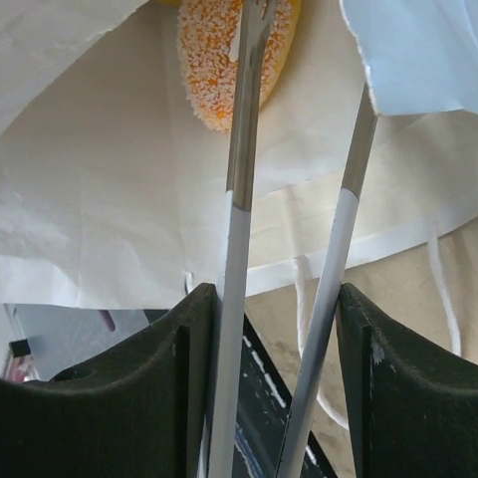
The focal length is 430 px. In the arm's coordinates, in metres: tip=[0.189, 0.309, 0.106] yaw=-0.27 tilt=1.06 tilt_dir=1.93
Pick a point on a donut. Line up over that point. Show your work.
Donut: pixel (209, 25)
Spot straight below the gripper: (414, 261)
Offset right in the picture ~ -0.110 m
Offset up in the picture ~ 0.131 m
Picture right, in the arm's axes = (cos(yaw), sin(yaw)) = (cos(-0.27), sin(-0.27)) = (0.964, -0.267)
Picture up, in the arm's axes = (-sin(yaw), cos(yaw)) = (0.267, 0.964)
Move = offset right * picture right + offset up * picture up = -0.110 * (0.964, -0.267) + 0.131 * (0.267, 0.964) = (-0.071, 0.156) m
New position = tip + move = (0.189, 0.309) + (-0.071, 0.156) = (0.118, 0.465) m
Distance to move = sqrt((-0.071)**2 + 0.156**2) = 0.171 m
Lined up to begin with (within 0.02 m)? 0.171 >= 0.02, so no
